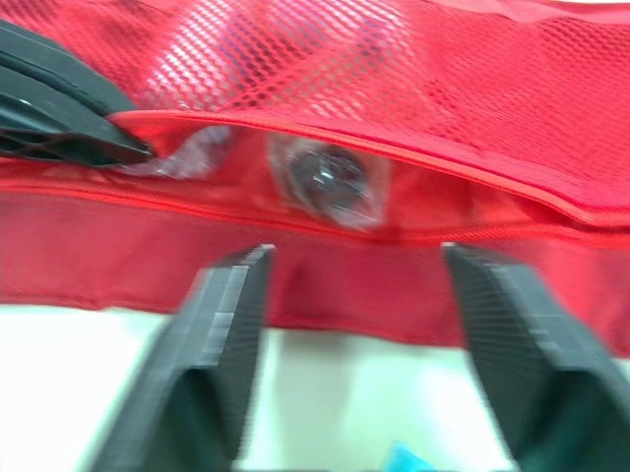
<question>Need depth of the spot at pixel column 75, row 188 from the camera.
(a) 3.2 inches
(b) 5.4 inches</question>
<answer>b</answer>
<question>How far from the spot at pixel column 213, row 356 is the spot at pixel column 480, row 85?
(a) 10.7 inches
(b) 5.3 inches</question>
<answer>b</answer>
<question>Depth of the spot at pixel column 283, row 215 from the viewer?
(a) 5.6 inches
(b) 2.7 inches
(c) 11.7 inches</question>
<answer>a</answer>
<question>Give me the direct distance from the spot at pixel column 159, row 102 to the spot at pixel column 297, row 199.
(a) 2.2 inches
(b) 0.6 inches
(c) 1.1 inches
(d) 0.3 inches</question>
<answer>a</answer>
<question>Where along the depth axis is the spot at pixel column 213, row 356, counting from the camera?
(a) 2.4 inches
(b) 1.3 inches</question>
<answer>a</answer>
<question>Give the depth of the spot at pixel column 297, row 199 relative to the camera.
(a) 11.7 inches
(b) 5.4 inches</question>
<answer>b</answer>
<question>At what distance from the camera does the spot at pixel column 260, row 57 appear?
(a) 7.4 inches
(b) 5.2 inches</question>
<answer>b</answer>
